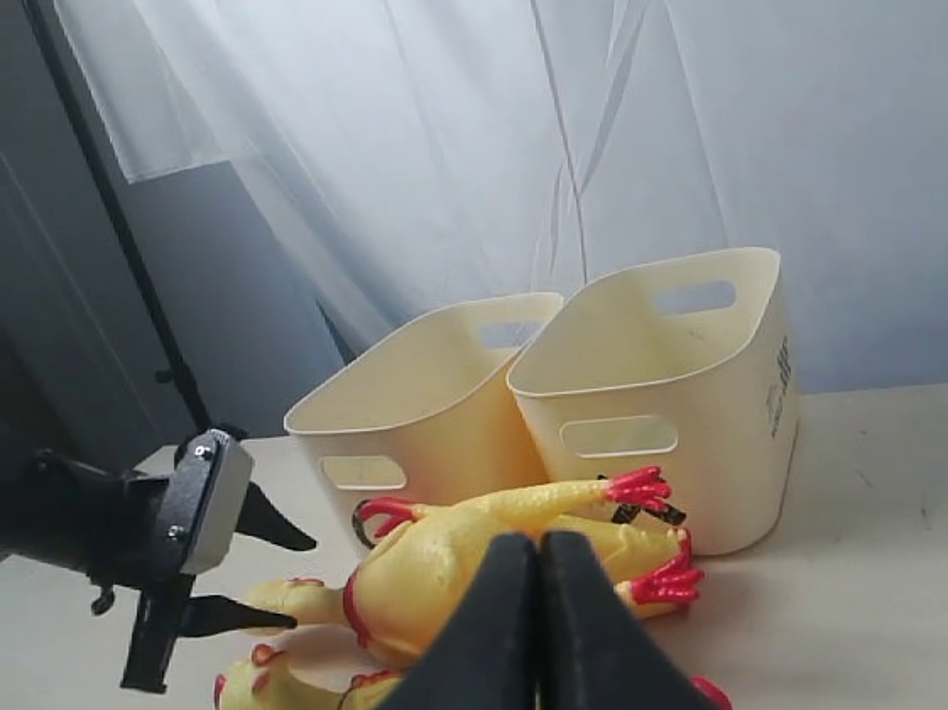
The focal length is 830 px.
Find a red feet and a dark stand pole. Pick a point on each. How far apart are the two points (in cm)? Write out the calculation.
Red feet: pixel (639, 489), depth ~ 45.5 cm
Dark stand pole: pixel (178, 372), depth ~ 121.0 cm
Offset across the image ~ 57.8 cm
Depth offset = 121.0 - 45.5 = 75.5 cm
Straight-line distance = sqrt(offset across the image**2 + depth offset**2) = sqrt(57.8**2 + 75.5**2) = 95.1 cm
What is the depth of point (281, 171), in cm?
107.8
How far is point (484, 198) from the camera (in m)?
0.944
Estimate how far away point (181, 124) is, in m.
1.134
